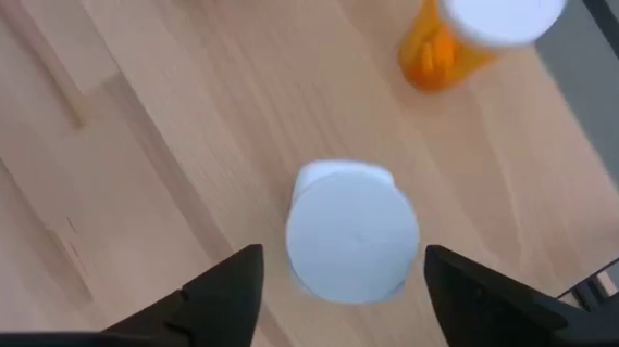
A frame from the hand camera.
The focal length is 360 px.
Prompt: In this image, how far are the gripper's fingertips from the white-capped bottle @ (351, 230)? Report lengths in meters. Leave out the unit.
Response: 0.014

